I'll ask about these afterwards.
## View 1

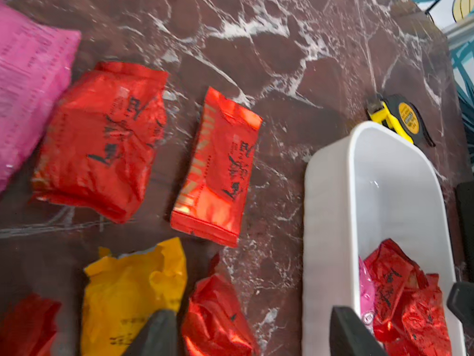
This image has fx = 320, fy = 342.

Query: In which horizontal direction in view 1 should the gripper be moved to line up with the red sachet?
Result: Left.
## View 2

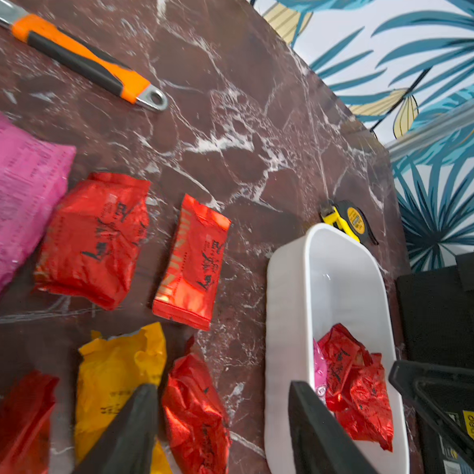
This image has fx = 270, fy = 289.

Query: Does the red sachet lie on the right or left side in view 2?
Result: Left.
